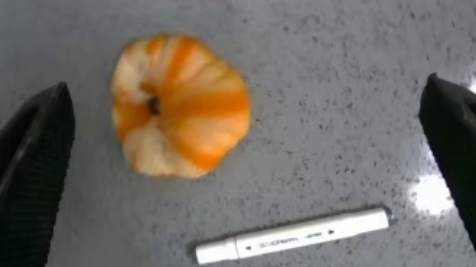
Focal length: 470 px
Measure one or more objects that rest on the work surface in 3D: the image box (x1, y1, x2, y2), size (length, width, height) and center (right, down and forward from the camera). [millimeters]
- orange and white pumpkin: [111, 36, 250, 178], [104, 98, 49], [-45, -19, 339] mm

